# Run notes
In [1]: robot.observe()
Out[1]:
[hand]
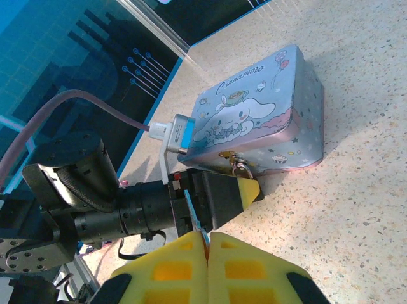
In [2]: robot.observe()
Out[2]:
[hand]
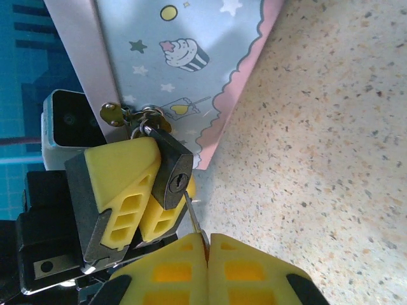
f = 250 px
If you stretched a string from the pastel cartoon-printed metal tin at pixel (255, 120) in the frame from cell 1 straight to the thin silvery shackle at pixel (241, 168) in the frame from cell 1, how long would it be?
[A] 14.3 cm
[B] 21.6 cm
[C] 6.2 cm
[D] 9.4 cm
[C] 6.2 cm
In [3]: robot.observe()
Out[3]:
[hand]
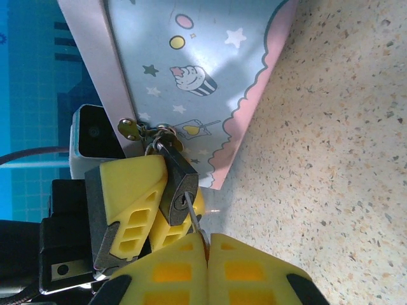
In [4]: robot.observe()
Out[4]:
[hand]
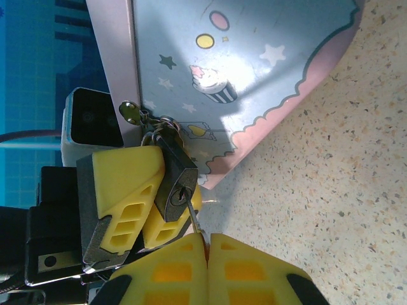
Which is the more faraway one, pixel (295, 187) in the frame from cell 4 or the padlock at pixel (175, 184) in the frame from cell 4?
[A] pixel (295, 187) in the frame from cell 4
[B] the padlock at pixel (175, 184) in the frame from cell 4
[A] pixel (295, 187) in the frame from cell 4
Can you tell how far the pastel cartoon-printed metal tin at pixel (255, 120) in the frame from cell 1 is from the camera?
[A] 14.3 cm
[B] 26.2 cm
[B] 26.2 cm
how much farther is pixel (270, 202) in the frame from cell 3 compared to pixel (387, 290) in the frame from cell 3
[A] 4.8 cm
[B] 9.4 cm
[B] 9.4 cm
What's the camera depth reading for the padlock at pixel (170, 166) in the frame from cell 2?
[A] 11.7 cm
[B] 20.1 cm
[A] 11.7 cm
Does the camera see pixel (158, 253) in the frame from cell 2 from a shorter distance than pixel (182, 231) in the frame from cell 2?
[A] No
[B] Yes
[B] Yes
